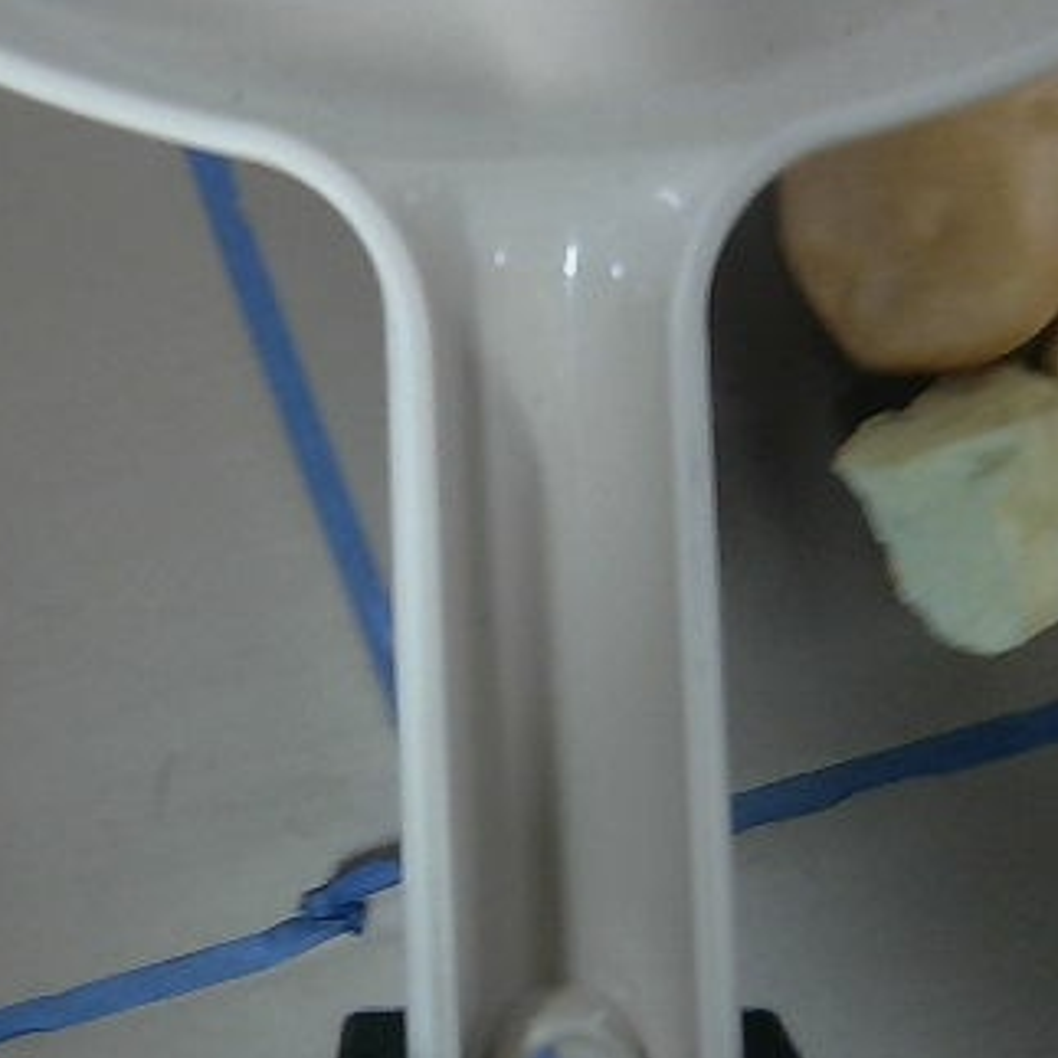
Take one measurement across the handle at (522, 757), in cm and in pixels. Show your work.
Actual size ≈ 3.0 cm
Opposite edges: (404, 760), (722, 752)
Apparent size = √((722 − 404)² + (760 − 752)²) = 318 px
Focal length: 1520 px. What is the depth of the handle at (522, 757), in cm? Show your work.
Distance = focal length × actual size ÷ apparent size = 1520 × 3.0 ÷ 318 = 14.3 cm
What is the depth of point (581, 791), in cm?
15.0
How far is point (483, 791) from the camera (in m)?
0.149
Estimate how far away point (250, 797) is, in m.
0.392
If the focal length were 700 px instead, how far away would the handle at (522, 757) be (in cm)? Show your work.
Distance = focal length × actual size ÷ apparent size = 700 × 3.0 ÷ 318 = 6.6 cm
